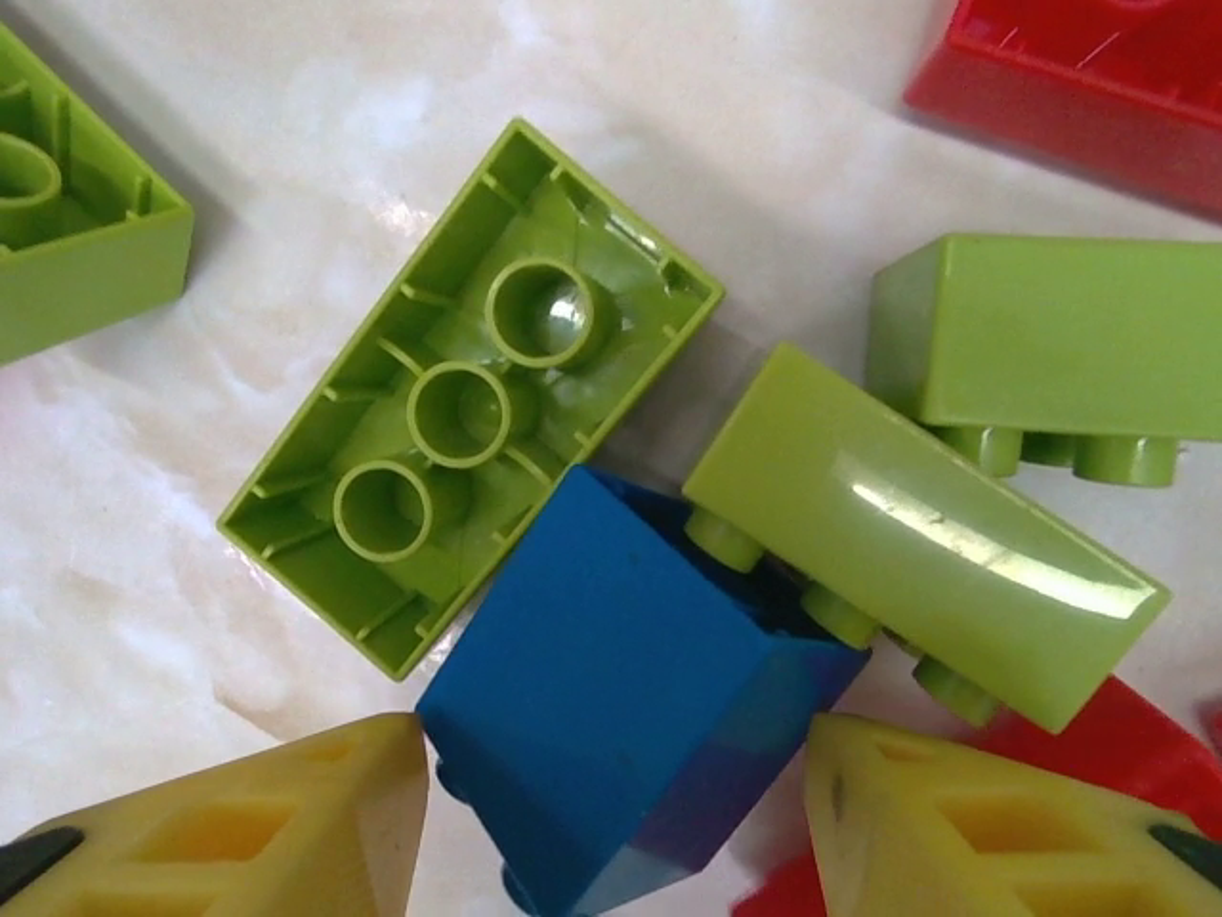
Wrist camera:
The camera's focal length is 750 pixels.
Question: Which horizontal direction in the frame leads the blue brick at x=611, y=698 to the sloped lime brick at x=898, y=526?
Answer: right

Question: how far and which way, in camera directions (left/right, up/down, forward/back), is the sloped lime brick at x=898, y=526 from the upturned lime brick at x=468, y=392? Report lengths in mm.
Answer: right: 48mm, down: 16mm and back: 31mm

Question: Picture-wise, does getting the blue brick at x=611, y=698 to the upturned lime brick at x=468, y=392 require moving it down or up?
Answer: up

